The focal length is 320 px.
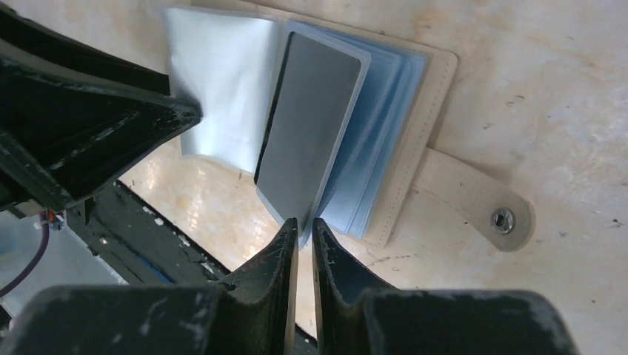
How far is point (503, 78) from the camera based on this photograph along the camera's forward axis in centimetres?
12.5

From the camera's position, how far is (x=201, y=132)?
0.20 meters

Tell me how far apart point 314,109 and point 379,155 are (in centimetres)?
3.8

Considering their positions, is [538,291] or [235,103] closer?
[538,291]

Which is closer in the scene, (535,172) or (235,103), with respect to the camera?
(535,172)

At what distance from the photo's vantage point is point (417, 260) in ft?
0.56

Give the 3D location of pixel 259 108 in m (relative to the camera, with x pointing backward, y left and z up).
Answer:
(-0.180, 0.031, 0.040)

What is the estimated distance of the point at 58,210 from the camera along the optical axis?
6.02 inches

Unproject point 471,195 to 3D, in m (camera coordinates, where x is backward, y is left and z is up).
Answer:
(-0.145, -0.071, -0.007)

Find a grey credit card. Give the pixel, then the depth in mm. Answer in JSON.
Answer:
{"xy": [311, 126], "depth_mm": 146}

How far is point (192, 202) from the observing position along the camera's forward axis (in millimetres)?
251

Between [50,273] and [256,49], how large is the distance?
1.643ft

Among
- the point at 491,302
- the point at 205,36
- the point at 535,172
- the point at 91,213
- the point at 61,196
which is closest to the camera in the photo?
the point at 491,302

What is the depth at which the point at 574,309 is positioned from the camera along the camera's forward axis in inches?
5.47

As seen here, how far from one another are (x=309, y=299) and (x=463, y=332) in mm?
203

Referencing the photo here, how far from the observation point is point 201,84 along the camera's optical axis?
7.30 inches

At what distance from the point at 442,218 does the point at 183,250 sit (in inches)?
8.58

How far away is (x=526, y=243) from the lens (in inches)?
5.51
